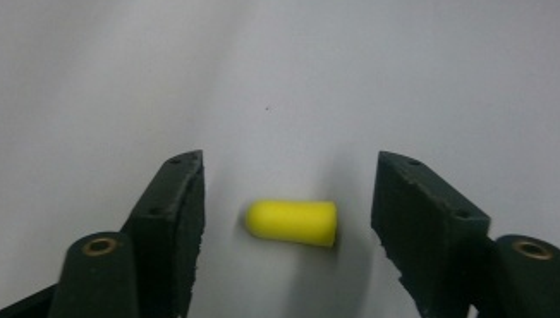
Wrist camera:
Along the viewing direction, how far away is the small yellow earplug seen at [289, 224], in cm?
It's about 10.2 cm away.
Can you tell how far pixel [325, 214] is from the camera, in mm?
Its depth is about 103 mm.
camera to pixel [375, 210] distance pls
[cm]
Looks like 10.0 cm.
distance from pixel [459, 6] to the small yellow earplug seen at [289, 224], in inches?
Just about 5.0 in.
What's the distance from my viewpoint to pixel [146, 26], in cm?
About 13.8 cm from the camera.
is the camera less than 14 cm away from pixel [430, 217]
yes
